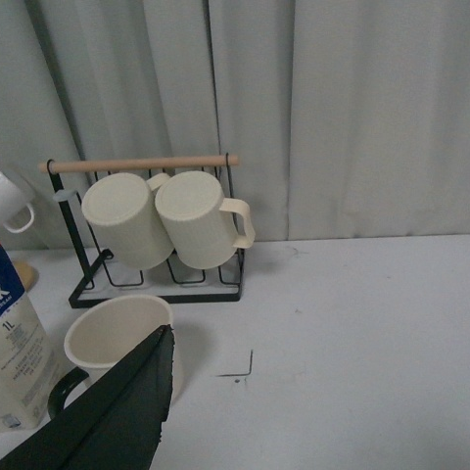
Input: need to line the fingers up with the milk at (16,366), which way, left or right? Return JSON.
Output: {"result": "left"}
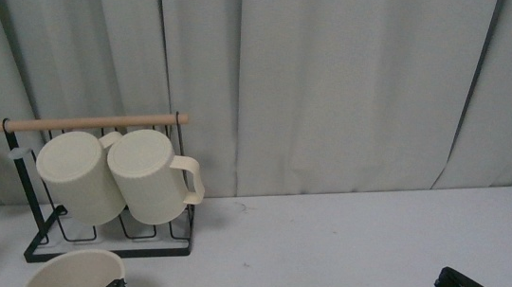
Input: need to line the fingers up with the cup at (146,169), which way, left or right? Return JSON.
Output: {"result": "left"}
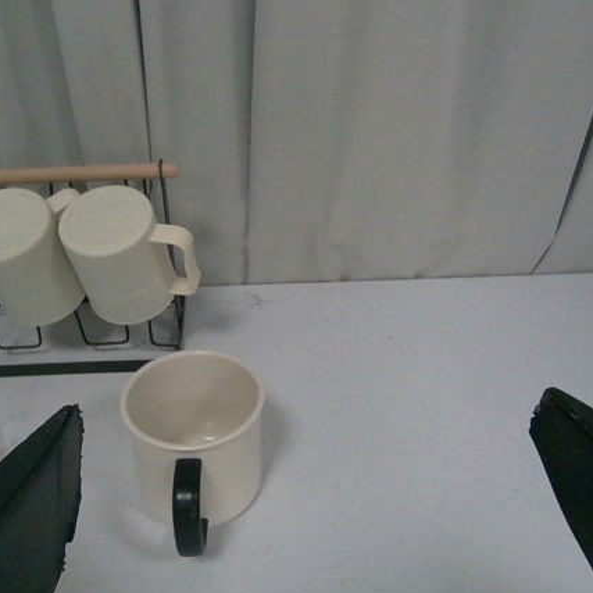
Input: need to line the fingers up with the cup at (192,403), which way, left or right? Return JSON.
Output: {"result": "left"}
